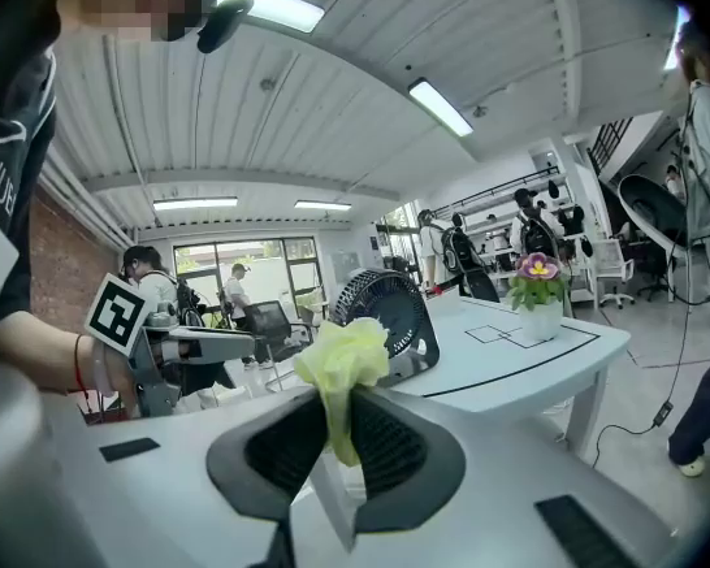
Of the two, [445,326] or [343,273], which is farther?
[343,273]

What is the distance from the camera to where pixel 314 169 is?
9.152ft

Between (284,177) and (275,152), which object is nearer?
(275,152)

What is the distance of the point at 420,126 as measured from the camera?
2.153 m

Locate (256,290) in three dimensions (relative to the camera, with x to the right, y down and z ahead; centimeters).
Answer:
(-223.8, 14.1, 414.4)

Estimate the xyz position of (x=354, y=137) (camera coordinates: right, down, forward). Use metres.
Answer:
(0.019, -1.928, 2.239)

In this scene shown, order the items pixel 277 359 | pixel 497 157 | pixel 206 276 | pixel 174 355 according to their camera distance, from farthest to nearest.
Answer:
pixel 206 276
pixel 497 157
pixel 277 359
pixel 174 355

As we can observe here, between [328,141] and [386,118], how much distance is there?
78.3cm

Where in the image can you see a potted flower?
(540, 304)

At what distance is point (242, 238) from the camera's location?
3968 mm

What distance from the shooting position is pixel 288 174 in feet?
8.908

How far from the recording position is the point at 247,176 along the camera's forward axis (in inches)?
91.46

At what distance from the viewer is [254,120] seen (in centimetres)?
156.2

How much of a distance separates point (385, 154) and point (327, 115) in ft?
4.005

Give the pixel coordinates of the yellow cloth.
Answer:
[343,347]

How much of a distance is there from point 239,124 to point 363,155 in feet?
5.767

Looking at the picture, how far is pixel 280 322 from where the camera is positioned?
7.077ft

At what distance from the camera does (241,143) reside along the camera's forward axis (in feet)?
5.947

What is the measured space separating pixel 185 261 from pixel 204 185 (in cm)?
196.9
